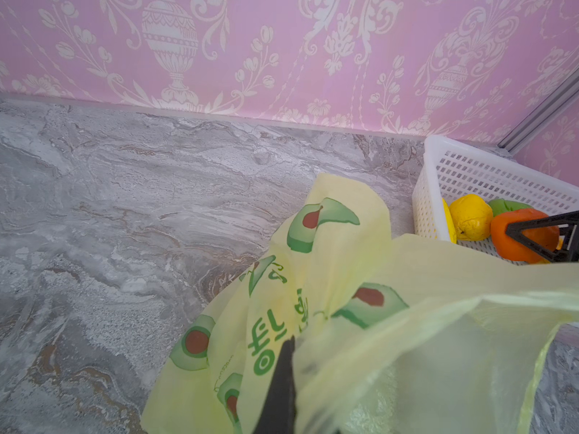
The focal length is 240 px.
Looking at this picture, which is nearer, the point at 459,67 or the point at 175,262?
the point at 175,262

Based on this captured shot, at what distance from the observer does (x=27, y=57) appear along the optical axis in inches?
15.38

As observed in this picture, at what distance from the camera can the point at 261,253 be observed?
33.6 centimetres

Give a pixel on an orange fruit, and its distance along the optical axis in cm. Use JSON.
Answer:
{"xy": [502, 244], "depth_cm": 34.5}

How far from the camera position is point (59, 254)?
286 mm

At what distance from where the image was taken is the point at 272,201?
0.390 meters

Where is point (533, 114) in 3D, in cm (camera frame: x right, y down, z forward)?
(64.7, -25.4, 62.0)

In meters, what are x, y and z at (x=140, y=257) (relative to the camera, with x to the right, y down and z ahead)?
(-0.179, 0.045, 0.301)

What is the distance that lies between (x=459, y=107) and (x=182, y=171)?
64.0 centimetres

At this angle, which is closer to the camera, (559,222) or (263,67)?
(559,222)

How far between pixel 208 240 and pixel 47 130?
30.1cm

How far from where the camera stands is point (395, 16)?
1.339ft

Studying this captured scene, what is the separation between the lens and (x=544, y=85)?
560 millimetres

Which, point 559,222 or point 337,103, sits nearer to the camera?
point 559,222

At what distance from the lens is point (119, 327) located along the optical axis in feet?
0.849

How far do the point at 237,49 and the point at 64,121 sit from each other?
0.971 feet

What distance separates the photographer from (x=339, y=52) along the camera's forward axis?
0.444m

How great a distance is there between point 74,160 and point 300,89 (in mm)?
391
